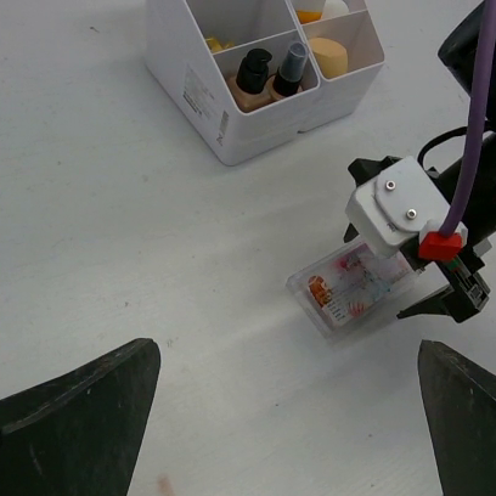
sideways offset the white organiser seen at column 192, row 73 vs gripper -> 91 millimetres to the left
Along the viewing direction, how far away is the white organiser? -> 402 millimetres
